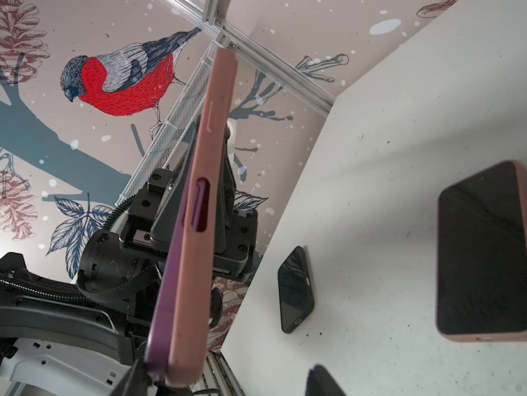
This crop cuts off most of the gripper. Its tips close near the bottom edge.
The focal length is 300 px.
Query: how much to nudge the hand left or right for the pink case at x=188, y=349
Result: The TCP must translate sideways to align with the pink case at x=188, y=349, by 0.4 in to the left.
